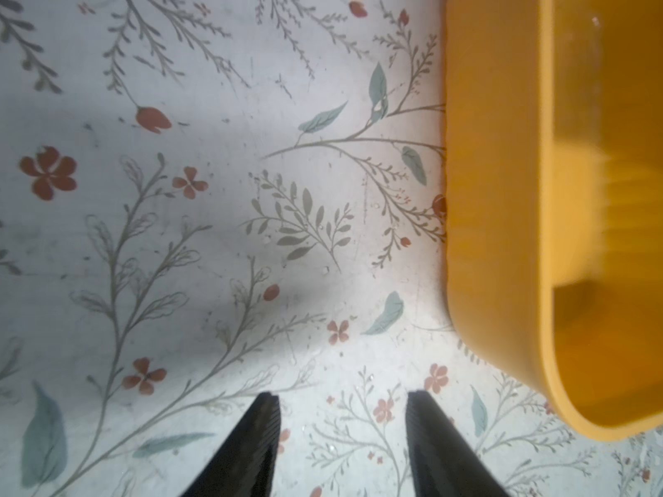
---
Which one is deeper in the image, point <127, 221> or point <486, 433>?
point <486, 433>

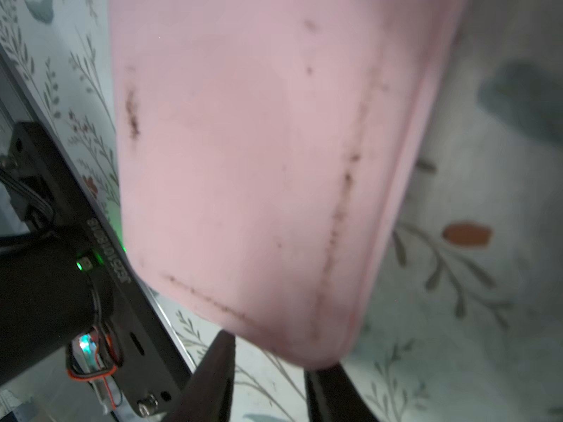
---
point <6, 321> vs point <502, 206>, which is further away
point <6, 321>

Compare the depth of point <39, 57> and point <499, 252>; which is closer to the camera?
point <499, 252>

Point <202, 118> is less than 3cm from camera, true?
no

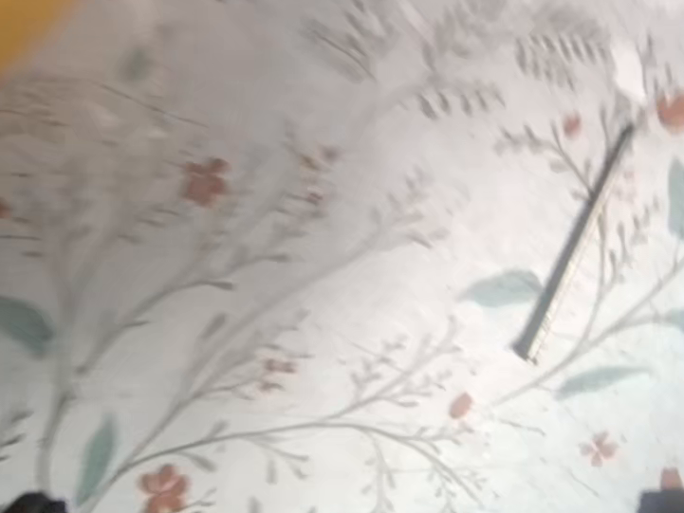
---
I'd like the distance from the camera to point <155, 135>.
18.5cm

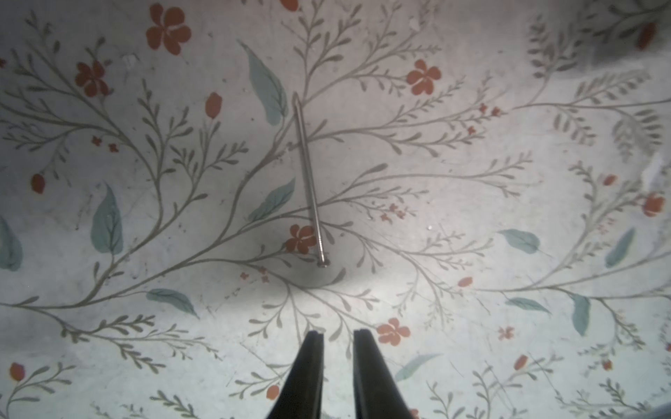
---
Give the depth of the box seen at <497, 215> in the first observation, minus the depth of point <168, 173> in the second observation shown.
4.5cm

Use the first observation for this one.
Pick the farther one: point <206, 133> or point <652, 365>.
point <652, 365>

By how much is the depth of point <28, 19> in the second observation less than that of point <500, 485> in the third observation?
8.2cm

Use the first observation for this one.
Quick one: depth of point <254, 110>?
12.6cm

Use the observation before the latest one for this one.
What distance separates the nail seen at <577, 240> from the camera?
19.5cm

